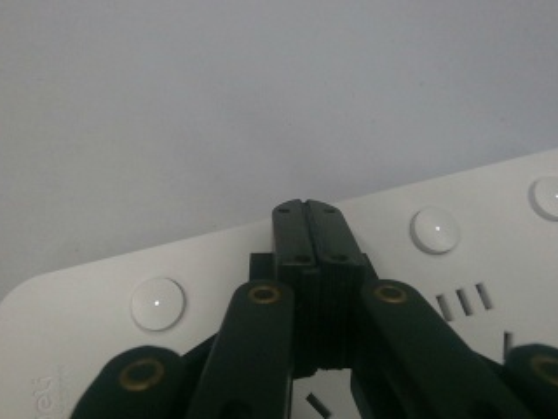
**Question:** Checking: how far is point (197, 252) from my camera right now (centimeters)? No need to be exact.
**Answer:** 11

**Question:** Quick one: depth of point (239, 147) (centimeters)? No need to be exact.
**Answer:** 16

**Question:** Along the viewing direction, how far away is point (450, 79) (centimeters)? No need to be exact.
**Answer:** 18

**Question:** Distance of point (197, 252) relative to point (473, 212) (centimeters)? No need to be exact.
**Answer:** 9

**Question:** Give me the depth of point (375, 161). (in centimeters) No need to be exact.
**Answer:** 16

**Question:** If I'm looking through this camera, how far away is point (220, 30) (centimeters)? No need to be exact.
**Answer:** 18

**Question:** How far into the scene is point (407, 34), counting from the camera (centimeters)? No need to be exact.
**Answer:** 19

